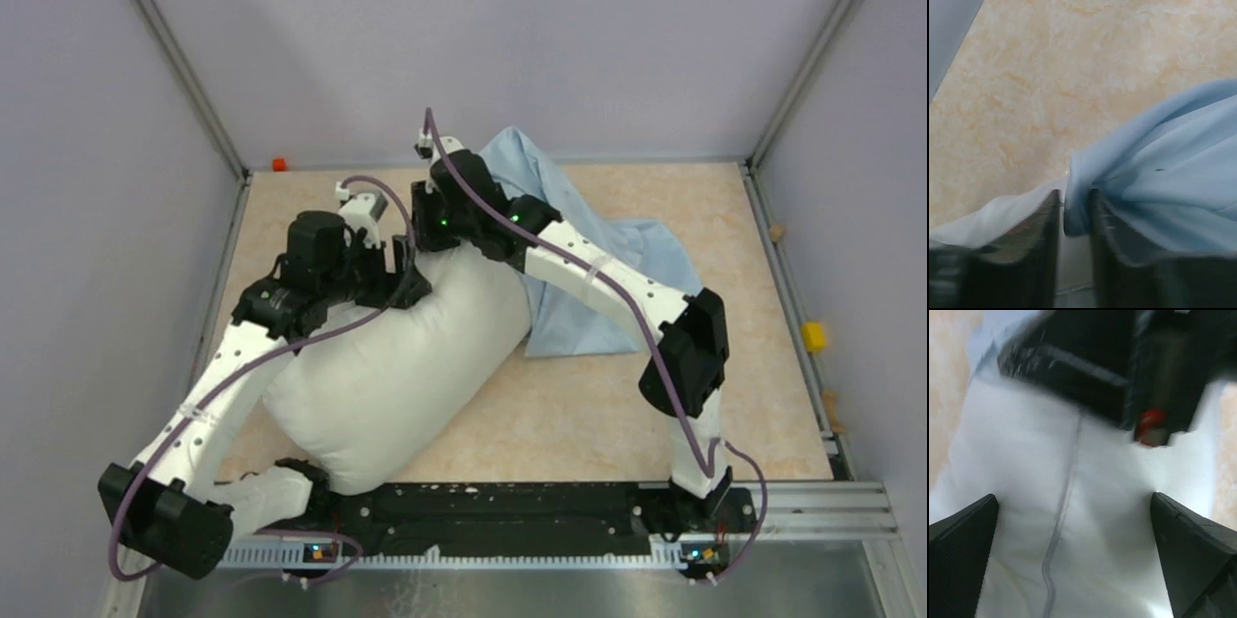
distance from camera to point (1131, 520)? 14.8 centimetres.
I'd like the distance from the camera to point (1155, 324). 9.1 centimetres.
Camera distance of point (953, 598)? 9.4 centimetres.
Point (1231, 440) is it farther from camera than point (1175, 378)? Yes.
